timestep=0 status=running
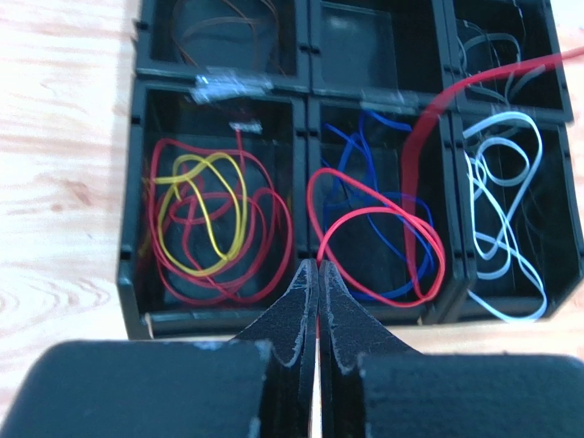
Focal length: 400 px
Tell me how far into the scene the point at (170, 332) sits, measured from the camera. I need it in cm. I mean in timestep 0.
28.6

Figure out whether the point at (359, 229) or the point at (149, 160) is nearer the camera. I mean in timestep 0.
point at (149, 160)

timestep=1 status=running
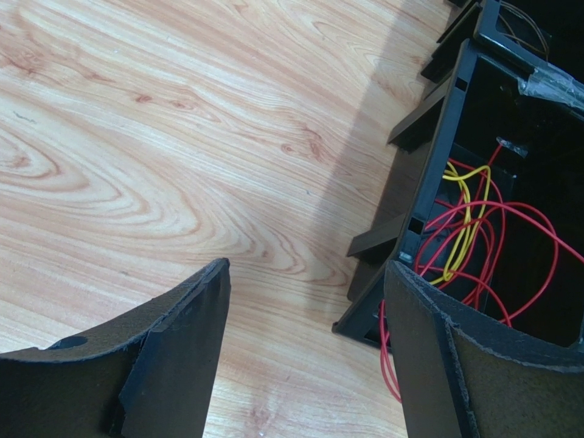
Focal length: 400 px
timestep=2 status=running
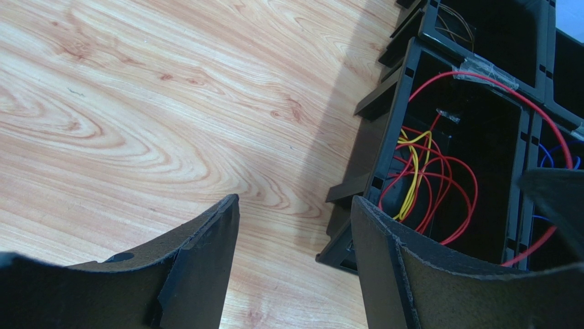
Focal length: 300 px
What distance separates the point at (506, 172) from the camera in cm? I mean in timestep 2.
22.6

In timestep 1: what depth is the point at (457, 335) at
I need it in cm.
7.8

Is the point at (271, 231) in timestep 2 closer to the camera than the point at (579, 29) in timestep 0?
yes

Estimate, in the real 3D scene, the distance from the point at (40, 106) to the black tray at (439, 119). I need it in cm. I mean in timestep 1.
23.0

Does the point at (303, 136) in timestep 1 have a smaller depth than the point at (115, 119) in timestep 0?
yes

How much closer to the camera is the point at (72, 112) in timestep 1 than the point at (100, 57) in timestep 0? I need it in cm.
11.1

